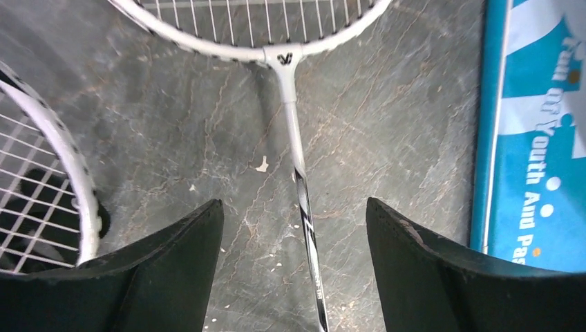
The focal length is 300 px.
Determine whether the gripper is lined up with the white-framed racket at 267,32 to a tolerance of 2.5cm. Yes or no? No.
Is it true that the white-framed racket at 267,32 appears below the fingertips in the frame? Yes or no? No.
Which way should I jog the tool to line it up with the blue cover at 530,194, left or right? Right, judging by the image.
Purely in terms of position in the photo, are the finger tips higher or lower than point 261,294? The finger tips are higher in the photo.
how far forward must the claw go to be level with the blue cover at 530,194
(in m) 0.057m in the pointing direction.
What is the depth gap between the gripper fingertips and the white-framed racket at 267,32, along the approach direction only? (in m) Around 0.094m forward.
